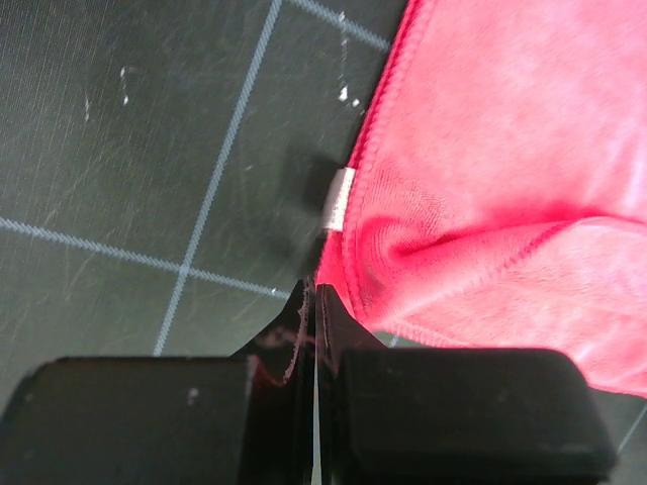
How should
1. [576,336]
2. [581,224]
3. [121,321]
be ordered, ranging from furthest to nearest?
1. [576,336]
2. [581,224]
3. [121,321]

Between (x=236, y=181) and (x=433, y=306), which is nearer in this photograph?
(x=236, y=181)

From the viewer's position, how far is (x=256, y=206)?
15.7cm

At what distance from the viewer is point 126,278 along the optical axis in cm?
15.1

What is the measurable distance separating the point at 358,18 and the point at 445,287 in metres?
0.109

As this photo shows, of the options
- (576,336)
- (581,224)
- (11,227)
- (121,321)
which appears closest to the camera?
(11,227)

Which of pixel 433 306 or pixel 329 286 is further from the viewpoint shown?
pixel 433 306

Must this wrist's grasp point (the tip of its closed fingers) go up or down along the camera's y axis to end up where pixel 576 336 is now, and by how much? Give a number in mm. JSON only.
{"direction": "down", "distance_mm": 34}

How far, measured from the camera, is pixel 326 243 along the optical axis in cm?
16.4

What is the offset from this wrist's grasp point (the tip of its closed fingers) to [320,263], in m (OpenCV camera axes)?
(0.002, -0.010, 0.018)

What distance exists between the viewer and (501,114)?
0.166 metres

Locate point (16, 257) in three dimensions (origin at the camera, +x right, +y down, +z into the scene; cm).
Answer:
(-10.9, 0.4, 13.8)

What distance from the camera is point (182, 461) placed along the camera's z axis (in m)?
0.029

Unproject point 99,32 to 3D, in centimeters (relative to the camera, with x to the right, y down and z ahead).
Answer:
(-7.2, -6.8, 12.6)

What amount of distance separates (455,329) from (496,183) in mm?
75

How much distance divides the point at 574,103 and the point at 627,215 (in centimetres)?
6.6

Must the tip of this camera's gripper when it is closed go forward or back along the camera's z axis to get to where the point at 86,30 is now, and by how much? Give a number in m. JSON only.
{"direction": "back", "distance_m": 0.024}

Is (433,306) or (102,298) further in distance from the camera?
(433,306)

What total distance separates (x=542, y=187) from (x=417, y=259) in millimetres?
72

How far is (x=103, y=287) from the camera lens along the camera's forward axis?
150 mm

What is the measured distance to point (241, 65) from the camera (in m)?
0.140

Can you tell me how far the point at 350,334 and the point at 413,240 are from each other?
82 millimetres

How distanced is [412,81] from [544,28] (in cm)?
6.2

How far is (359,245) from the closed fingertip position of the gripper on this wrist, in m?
0.028

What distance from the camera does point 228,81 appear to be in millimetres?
141

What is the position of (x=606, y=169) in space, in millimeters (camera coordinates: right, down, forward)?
(133, -36, 185)

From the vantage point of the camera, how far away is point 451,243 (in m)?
0.168
